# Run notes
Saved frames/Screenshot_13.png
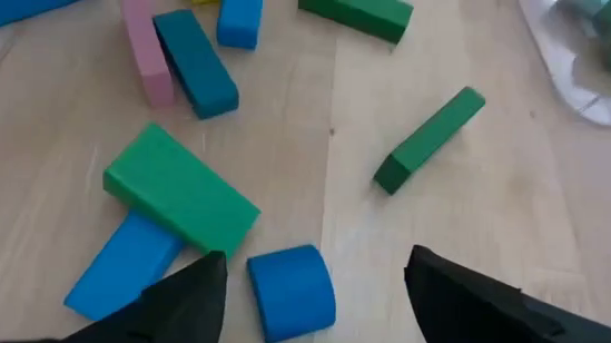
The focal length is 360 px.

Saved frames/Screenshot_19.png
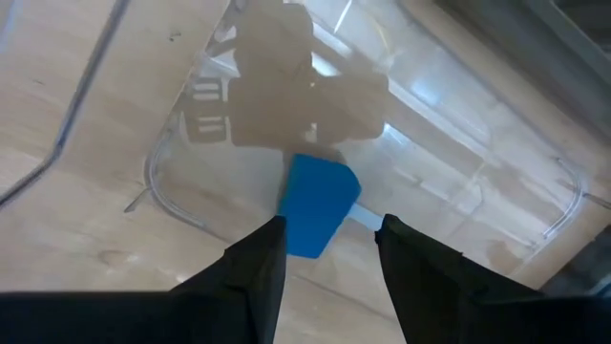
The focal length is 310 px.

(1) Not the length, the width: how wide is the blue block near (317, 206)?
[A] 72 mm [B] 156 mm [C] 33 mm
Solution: [C]
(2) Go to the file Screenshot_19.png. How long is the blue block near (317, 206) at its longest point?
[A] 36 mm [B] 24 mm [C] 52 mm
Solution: [C]
